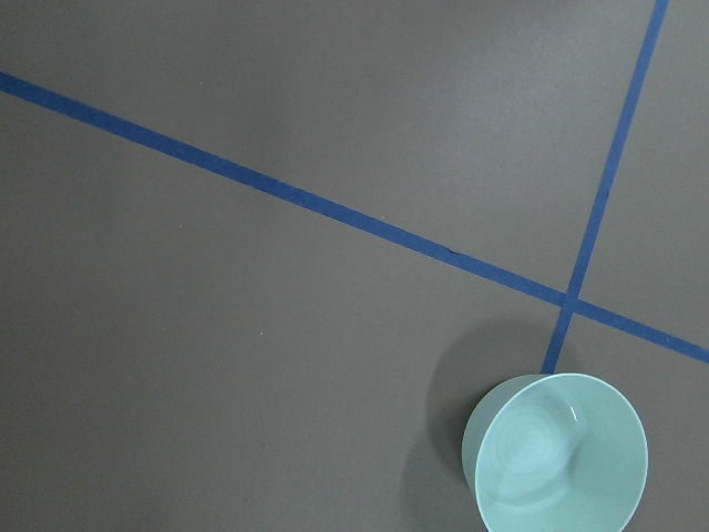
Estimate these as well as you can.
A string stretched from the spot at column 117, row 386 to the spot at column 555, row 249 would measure 29.4cm.
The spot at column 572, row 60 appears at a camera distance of 35.4cm.
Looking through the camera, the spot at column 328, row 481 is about 32.7cm away.
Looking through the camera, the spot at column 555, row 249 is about 35.5cm away.
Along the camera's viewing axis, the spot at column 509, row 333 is 34.9cm out.
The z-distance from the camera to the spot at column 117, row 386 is 30.0cm.
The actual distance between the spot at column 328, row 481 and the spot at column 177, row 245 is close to 17.5cm.
